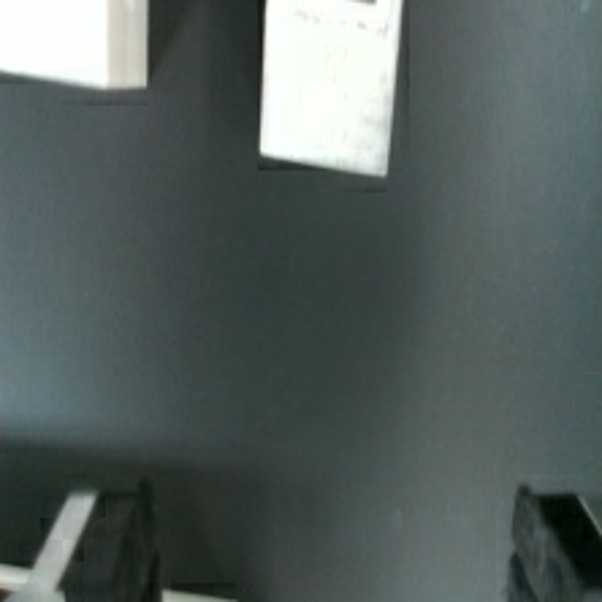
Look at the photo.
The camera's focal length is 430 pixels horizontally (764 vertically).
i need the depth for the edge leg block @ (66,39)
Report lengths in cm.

Estimated at 9.3 centimeters.

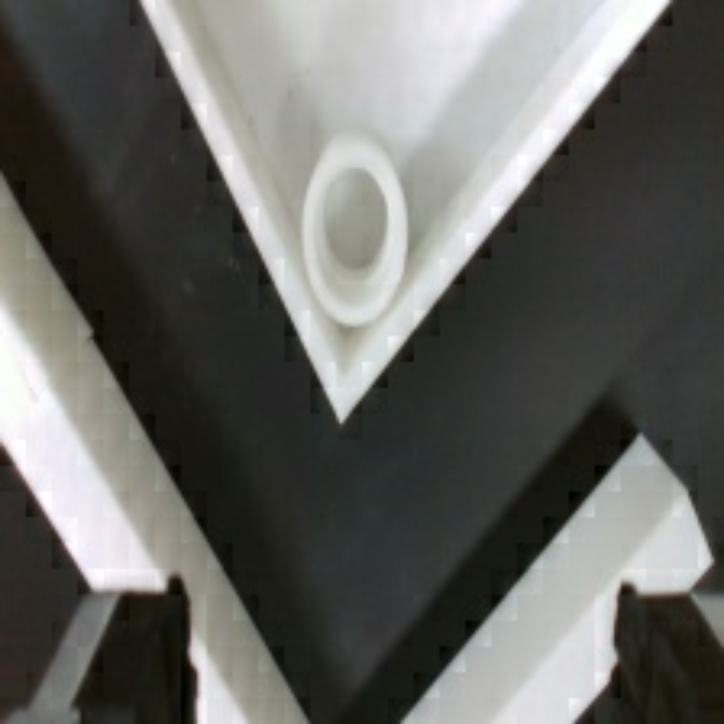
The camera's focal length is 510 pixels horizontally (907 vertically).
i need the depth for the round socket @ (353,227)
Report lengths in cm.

Estimated at 16.9 centimeters.

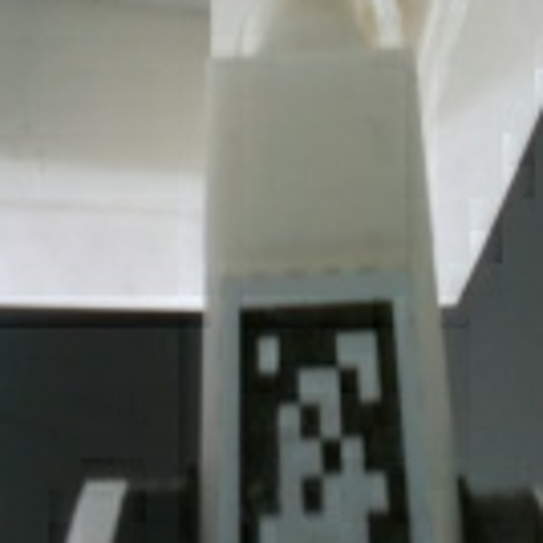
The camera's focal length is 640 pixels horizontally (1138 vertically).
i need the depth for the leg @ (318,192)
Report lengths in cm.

Estimated at 7.6 centimeters.

